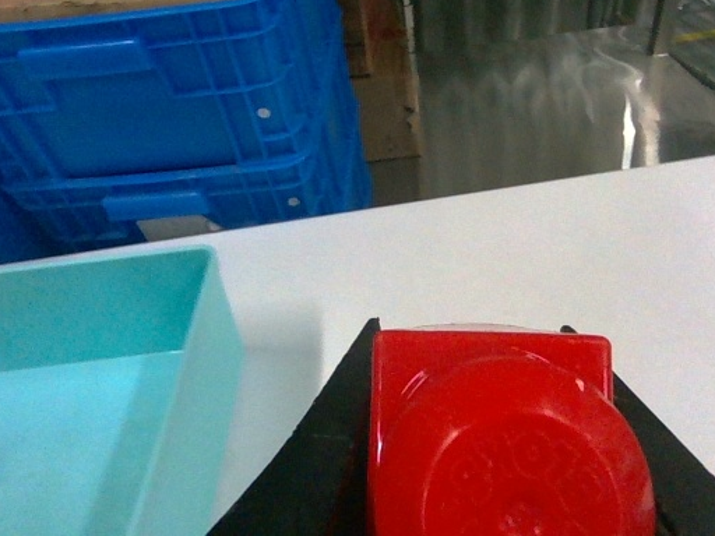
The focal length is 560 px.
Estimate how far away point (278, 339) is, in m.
0.437
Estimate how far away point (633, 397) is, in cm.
7.5
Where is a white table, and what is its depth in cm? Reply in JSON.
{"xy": [659, 271], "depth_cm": 46.4}
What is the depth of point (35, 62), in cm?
46.2
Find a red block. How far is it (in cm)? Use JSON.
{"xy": [499, 438], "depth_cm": 6.1}
